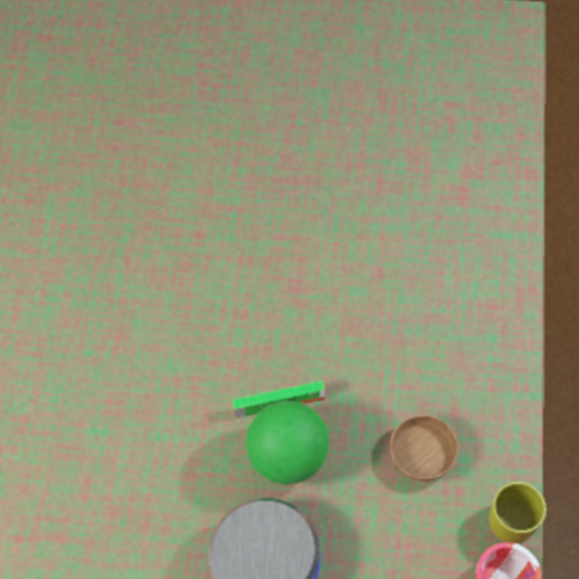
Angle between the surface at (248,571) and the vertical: 90 degrees
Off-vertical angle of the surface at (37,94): 90 degrees
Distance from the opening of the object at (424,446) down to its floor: 1.3cm
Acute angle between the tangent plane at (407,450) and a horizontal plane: 0 degrees
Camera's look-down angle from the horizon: 60 degrees
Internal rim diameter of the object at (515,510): 3.8cm
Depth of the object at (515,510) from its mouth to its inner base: 3.4cm
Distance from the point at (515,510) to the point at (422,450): 8.9cm
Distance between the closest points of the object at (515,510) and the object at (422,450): 4.3cm
